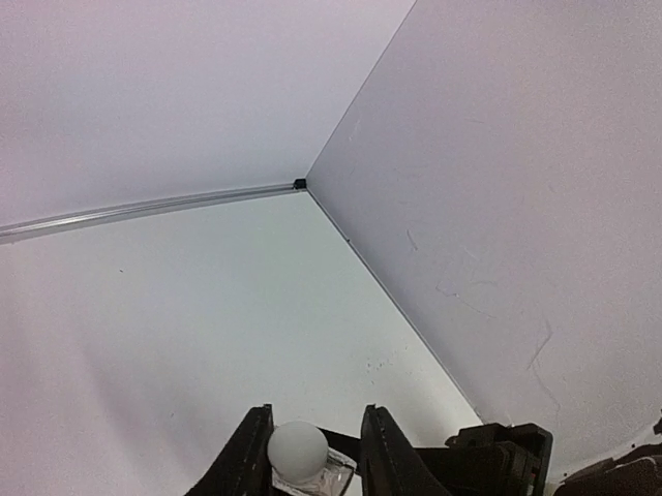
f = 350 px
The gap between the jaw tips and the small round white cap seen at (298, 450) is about 1.7 cm.
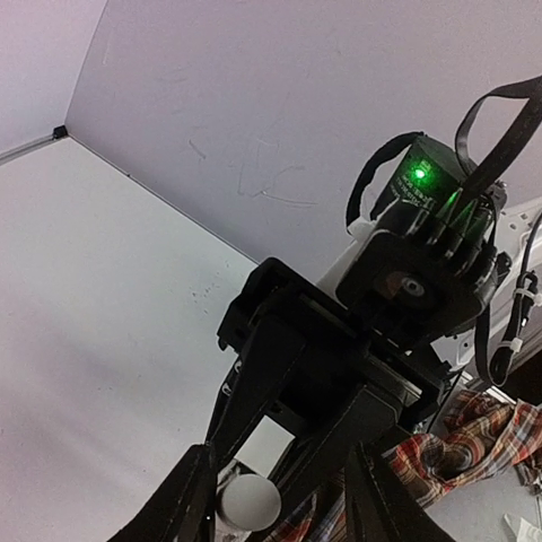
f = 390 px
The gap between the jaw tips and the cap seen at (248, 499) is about 2.0 cm.
